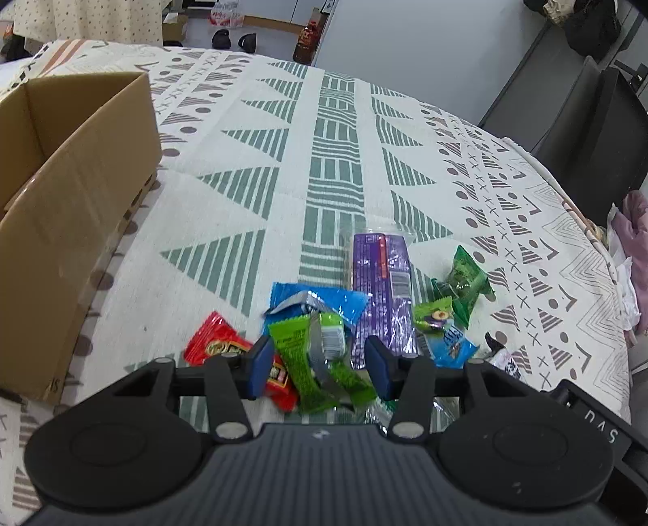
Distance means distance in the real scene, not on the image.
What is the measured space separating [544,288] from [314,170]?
30.9 cm

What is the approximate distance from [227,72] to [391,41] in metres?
1.177

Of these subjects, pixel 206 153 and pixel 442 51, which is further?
pixel 442 51

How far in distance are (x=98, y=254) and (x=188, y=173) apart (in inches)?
4.72

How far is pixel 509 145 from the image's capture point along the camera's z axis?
55.4 cm

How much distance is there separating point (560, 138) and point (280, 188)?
66.3 cm

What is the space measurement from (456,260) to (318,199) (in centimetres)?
13.2

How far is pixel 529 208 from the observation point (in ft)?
1.257

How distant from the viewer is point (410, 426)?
0.198 ft

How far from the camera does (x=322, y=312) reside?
0.167 metres

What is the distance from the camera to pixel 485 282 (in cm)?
22.1

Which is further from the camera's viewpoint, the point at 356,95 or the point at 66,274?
the point at 356,95

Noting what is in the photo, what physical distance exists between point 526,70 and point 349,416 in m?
1.665

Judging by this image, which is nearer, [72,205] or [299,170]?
[72,205]

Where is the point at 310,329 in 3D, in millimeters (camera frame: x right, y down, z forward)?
(-5, 32, 158)

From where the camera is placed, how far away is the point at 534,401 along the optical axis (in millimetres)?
59

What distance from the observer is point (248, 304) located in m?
0.190

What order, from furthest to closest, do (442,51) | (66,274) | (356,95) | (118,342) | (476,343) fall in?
(442,51), (356,95), (476,343), (118,342), (66,274)

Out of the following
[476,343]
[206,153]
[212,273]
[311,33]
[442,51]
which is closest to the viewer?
[212,273]

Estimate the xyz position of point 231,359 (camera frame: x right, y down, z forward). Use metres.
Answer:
(-0.030, 0.031, 0.096)

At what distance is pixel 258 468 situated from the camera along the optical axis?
0.156 feet

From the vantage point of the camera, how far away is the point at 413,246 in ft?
0.865

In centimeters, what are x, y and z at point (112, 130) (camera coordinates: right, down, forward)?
(-11.7, -7.9, 12.6)
